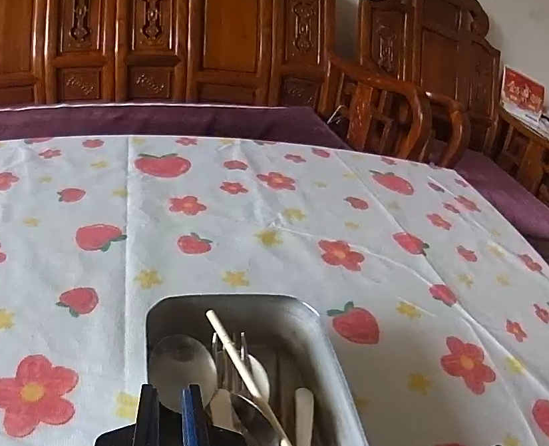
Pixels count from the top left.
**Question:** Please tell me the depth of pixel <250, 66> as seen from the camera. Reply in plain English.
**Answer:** The distance from the camera to pixel <250, 66> is 125.6cm.

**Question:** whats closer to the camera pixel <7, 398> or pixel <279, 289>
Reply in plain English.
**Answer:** Of pixel <7, 398> and pixel <279, 289>, the camera is closer to pixel <7, 398>.

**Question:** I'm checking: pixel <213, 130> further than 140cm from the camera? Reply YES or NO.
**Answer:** NO

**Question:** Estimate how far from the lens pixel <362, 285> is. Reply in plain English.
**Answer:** The depth at pixel <362, 285> is 41.7cm.

